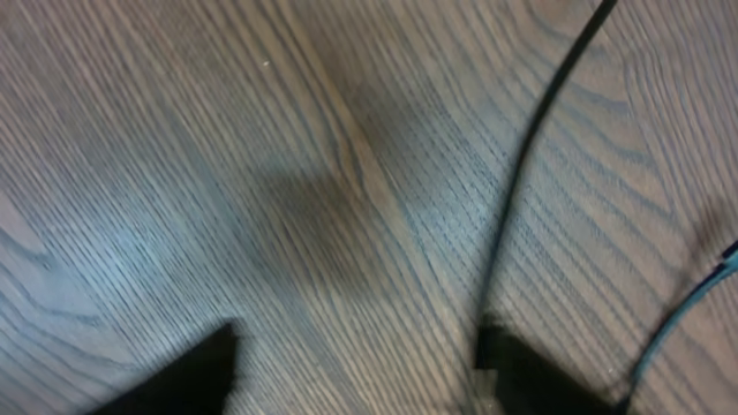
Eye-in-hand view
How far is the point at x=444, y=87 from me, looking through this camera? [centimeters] 17.7 centimeters
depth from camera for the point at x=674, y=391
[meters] 0.213 meters
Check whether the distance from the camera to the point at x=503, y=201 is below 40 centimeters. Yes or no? Yes
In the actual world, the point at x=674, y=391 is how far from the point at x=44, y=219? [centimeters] 34.8 centimeters
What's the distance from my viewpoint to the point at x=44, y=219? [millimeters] 179 millimeters
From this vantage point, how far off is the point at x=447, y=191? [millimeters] 186 millimeters
